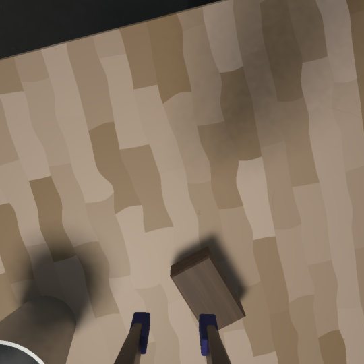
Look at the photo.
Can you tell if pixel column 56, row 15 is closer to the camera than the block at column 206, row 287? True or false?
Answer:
False.
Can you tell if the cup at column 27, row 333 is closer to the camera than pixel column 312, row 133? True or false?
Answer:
True.
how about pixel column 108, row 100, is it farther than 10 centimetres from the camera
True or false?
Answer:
True.
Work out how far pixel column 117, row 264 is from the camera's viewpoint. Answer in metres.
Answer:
0.269 metres.
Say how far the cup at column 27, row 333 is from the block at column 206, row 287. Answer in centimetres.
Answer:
14.4 centimetres.
